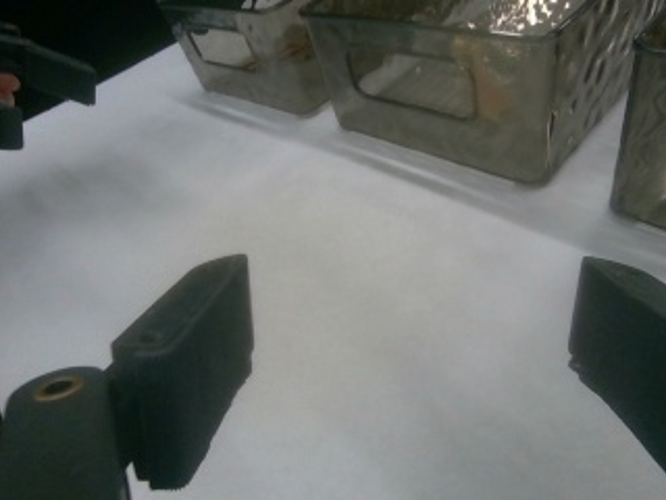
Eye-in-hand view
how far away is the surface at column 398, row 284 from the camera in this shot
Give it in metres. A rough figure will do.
roughly 0.20 metres
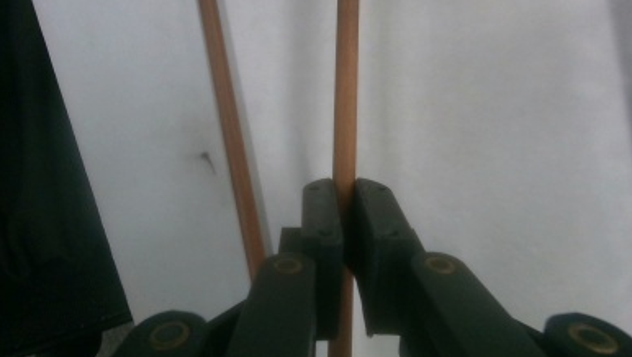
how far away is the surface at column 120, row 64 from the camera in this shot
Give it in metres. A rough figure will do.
roughly 0.13 metres
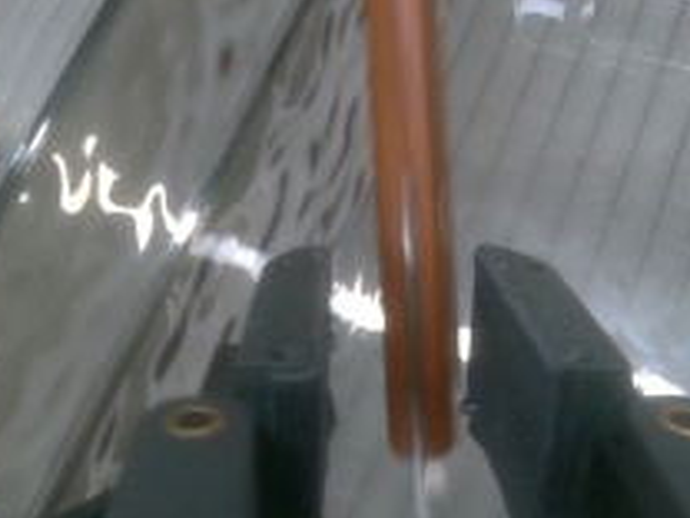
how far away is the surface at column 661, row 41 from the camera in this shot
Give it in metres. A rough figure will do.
roughly 0.19 metres
